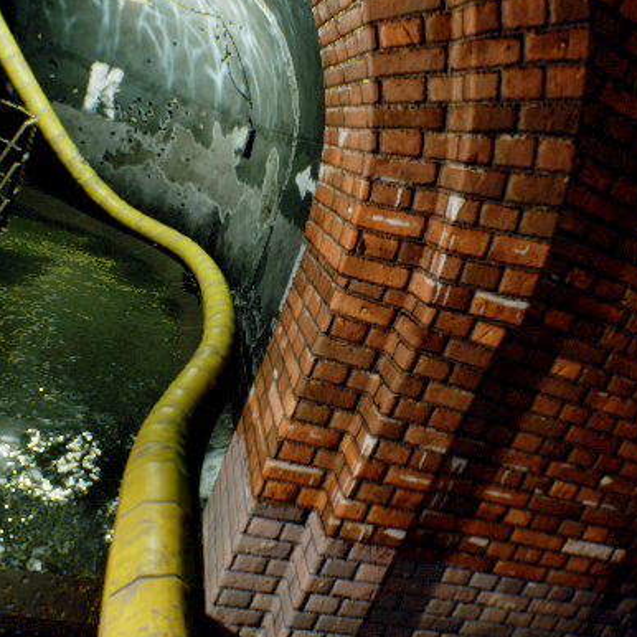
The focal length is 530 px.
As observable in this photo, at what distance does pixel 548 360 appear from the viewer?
2218mm

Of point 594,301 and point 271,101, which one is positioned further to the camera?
point 271,101

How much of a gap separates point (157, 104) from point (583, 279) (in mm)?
9845

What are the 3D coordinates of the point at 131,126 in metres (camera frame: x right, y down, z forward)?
(-3.74, -3.86, 10.28)

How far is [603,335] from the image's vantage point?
2232mm

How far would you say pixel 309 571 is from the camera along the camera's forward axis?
87.0 inches

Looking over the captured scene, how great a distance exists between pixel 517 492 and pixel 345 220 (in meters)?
1.47

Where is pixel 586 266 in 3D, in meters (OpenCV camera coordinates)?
(1.06, -0.21, 2.09)

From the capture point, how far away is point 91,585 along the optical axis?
267 centimetres

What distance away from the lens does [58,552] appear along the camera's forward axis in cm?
351

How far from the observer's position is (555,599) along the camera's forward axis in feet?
9.02

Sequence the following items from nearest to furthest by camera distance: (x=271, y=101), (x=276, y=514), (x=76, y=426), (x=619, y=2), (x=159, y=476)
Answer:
1. (x=619, y=2)
2. (x=276, y=514)
3. (x=159, y=476)
4. (x=76, y=426)
5. (x=271, y=101)

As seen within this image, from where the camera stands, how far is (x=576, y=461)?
245 centimetres

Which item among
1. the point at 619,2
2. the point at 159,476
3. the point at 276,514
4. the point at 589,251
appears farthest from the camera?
the point at 159,476

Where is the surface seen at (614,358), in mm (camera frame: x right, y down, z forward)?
(1270, 167, 2288)

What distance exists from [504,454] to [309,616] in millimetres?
1068

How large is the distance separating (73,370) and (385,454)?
4748 millimetres

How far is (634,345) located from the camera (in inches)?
90.0

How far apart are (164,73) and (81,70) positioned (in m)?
1.70

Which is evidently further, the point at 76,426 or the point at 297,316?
the point at 76,426

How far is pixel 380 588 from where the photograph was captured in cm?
232

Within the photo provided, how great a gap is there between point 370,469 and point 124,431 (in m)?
3.48

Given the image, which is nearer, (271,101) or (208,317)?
(208,317)
